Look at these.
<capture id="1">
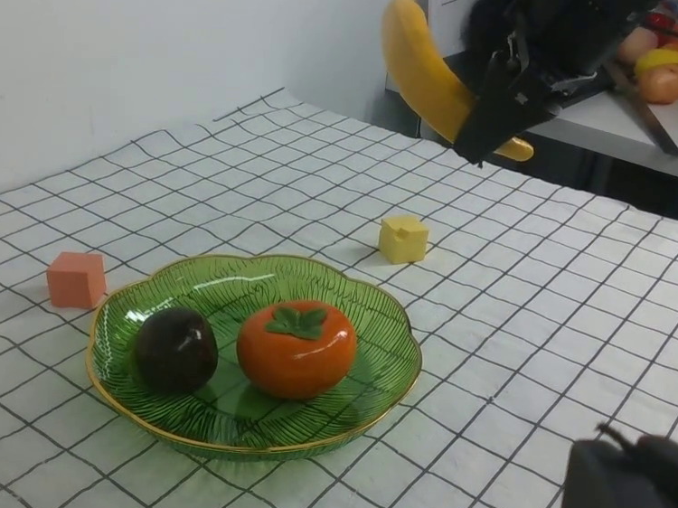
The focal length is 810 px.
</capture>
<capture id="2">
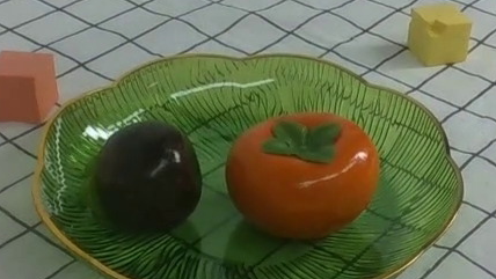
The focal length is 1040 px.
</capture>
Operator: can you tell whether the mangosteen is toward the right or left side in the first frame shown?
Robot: left
